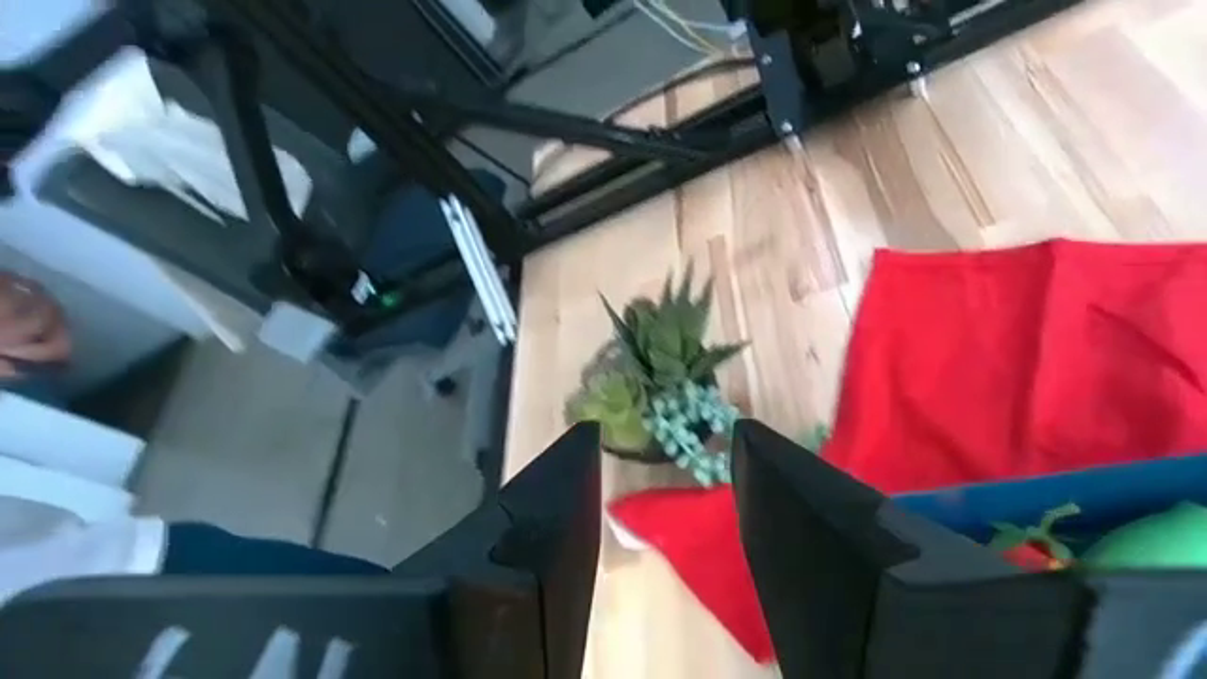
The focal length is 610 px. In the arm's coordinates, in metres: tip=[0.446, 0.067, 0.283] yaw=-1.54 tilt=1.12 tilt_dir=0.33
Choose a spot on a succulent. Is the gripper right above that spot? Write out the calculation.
Succulent: at (659, 385)
Spot straight below the gripper: below the picture
Offset right in the picture ≈ -0.103 m
Offset up in the picture ≈ 0.167 m
Picture right, in the arm's axes = (cos(yaw), sin(yaw)) = (cos(-1.54), sin(-1.54)) = (0.031, -1.000)
Picture up, in the arm's axes = (-sin(yaw), cos(yaw)) = (1.000, 0.031)
Move = offset right × picture right + offset up × picture up = -0.103 × (0.031, -1.000) + 0.167 × (1.000, 0.031) = (0.164, 0.108) m
Target = tip + move = (0.446, 0.067) + (0.164, 0.108) = (0.610, 0.175) m
Distance to move = √(0.164² + 0.108²) = 0.196 m
Lined up (within 0.02 m)? 0.196 ≥ 0.02, so no
